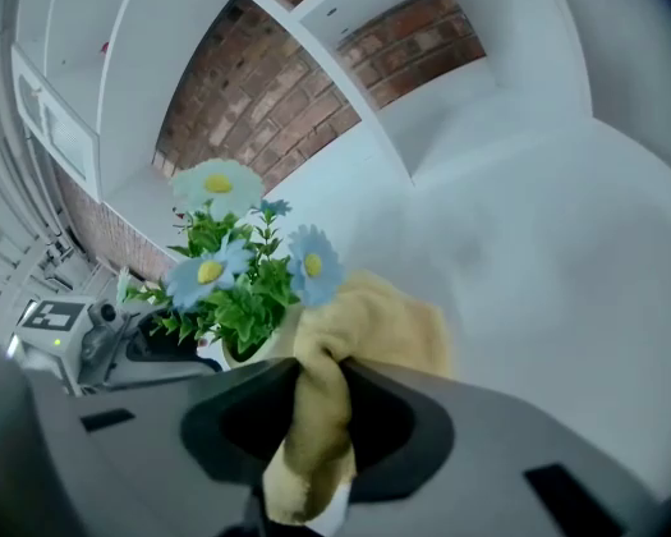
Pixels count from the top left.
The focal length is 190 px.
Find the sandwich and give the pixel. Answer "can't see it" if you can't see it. can't see it
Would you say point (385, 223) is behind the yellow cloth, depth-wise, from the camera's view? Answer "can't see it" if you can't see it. yep
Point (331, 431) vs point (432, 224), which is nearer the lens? The nearer one is point (331, 431).
